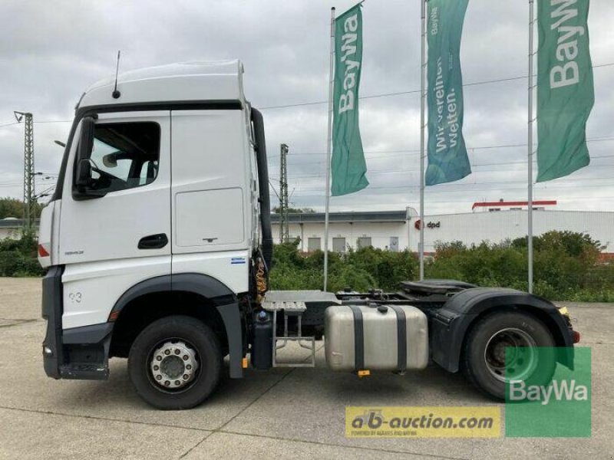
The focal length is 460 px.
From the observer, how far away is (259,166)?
5.35 meters

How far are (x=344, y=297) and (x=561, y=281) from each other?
1123 cm

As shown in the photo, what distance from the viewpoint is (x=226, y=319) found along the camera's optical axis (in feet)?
14.6

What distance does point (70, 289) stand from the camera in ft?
14.4

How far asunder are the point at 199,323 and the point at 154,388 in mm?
751

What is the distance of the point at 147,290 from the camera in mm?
4363

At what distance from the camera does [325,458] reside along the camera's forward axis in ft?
11.6

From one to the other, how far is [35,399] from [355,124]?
8336 millimetres

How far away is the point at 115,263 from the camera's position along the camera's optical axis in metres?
4.43

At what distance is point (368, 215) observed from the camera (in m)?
60.3

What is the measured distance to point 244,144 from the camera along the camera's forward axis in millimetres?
4566

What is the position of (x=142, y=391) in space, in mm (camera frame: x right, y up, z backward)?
(-1597, -1567, -4504)

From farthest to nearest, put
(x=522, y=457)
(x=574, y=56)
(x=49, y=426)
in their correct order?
(x=574, y=56) > (x=49, y=426) > (x=522, y=457)

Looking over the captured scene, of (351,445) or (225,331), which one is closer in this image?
(351,445)

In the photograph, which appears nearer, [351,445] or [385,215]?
[351,445]

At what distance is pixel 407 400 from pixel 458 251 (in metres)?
12.7

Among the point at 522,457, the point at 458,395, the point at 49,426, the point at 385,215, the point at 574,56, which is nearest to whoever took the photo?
the point at 522,457

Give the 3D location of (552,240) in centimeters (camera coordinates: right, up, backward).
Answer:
(1198, -51, -2269)

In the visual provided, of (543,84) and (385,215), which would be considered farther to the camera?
(385,215)

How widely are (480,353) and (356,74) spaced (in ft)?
26.0

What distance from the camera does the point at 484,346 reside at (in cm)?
470

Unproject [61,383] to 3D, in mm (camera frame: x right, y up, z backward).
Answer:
(-2959, -1851, -5586)

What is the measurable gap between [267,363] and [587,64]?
7261 mm
